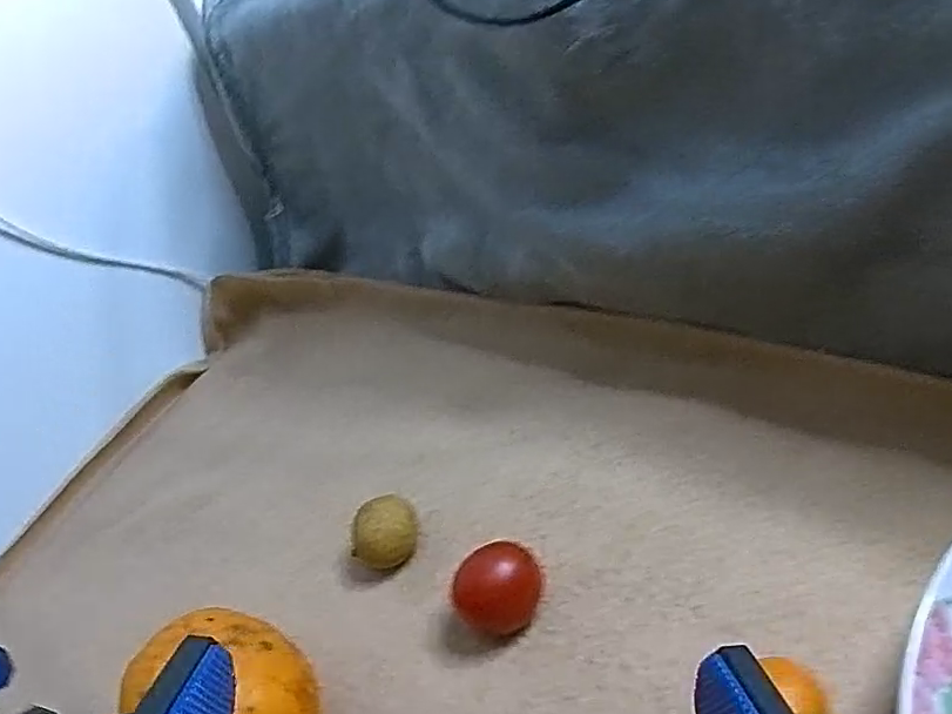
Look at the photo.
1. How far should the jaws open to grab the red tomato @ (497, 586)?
3.0 cm
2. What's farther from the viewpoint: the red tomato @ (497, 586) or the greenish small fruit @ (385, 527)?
The greenish small fruit
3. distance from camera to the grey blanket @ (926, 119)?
16.9 cm
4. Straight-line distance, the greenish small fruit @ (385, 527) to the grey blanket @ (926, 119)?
24.3 cm
